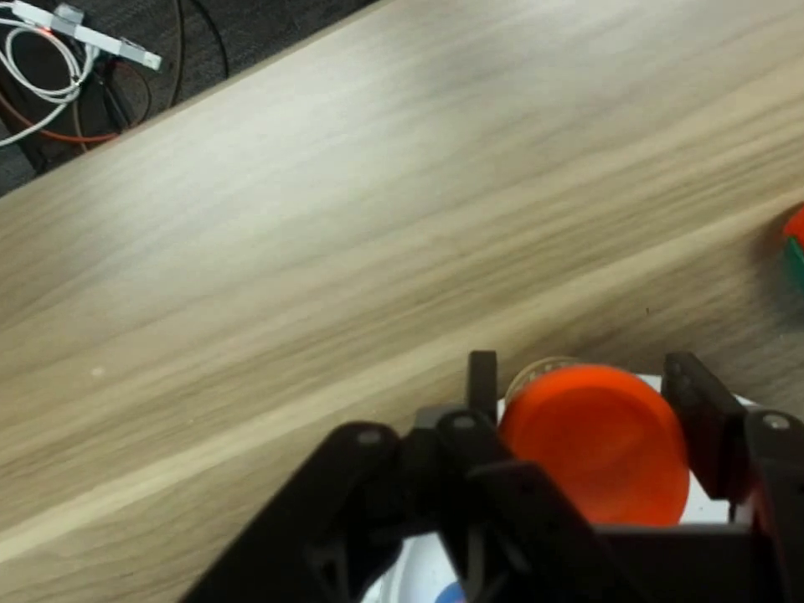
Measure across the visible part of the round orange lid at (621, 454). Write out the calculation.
True size ≈ 4.9 cm
Endpoints: (535, 378), (683, 509)
Size in the image = √((683 - 535)² + (509 - 378)²) = 198 px
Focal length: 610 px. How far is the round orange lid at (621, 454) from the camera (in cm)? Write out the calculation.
Distance = focal length × true size / size in the image = 610 × 4.9 / 198 = 15.1 cm
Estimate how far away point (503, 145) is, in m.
0.225
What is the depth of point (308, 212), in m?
0.231
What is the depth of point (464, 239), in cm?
23.2
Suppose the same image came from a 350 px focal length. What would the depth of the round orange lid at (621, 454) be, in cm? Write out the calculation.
Distance = focal length × true size / size in the image = 350 × 4.9 / 198 = 8.7 cm
